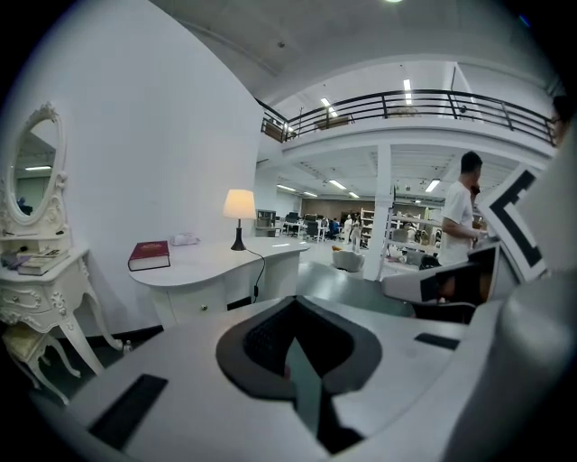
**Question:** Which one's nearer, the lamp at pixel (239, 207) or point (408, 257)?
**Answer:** lamp at pixel (239, 207)

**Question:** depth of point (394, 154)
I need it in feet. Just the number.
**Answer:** 7.1

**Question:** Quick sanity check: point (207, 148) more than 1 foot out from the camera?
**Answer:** Yes

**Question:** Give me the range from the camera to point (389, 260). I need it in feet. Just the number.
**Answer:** 7.4

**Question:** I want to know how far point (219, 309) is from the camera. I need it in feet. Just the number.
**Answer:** 1.9

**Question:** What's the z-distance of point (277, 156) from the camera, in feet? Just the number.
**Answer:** 10.6

